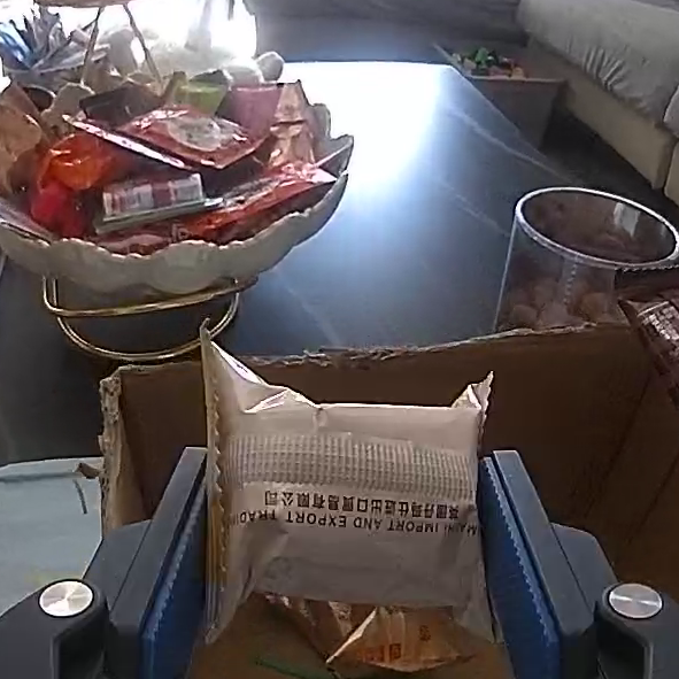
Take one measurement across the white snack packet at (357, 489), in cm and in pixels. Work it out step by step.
Actual size ≈ 4.2 cm
Edge pixels: (208, 492), (476, 487)
Size in pixels = sqrt((476 - 208)^2 + (492 - 487)^2) = 268 px
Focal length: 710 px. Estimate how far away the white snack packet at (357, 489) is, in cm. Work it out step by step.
Depth = focal length * actual size / size in pixels = 710 * 4.2 / 268 = 11.1 cm
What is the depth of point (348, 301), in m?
0.530
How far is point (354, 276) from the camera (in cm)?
55.9
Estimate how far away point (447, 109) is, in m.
0.880
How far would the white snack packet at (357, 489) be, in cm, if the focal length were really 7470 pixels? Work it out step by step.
Depth = focal length * actual size / size in pixels = 7470 * 4.2 / 268 = 117.1 cm
